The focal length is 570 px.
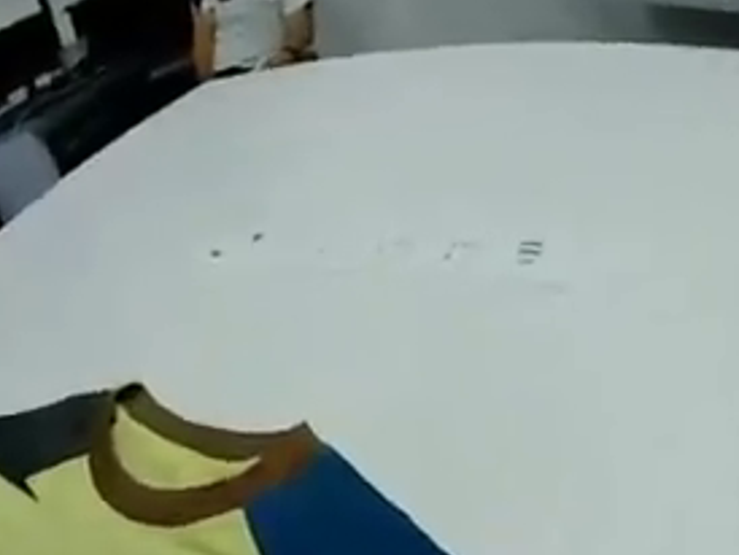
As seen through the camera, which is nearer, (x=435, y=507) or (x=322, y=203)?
(x=435, y=507)

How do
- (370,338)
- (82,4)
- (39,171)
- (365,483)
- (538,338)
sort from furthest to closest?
(82,4), (39,171), (370,338), (538,338), (365,483)

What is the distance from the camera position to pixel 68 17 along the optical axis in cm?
335.4

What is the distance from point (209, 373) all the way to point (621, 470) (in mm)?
216

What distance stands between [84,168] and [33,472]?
0.628 metres

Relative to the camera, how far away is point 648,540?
167 millimetres

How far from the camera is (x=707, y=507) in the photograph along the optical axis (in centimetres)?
17.0

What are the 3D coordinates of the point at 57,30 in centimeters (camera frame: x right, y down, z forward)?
(-227.5, -185.3, 343.0)

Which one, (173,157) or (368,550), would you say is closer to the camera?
(368,550)

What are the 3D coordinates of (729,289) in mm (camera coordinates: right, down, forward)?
(192, 1, 263)

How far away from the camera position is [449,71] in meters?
0.714

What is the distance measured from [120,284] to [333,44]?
2169mm

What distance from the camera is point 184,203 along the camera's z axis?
0.524 m

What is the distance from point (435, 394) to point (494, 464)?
0.049m

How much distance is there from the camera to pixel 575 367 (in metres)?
0.245

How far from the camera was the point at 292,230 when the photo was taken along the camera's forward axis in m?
0.417

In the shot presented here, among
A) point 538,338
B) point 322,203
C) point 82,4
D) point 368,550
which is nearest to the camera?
point 368,550

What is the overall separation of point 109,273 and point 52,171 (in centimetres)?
176.1

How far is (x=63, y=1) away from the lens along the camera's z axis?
3.353m

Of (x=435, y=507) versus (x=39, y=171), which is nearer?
(x=435, y=507)

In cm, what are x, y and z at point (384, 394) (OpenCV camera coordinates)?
(0.7, 5.4, 25.9)

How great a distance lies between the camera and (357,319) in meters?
0.311

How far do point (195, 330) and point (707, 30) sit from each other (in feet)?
7.438
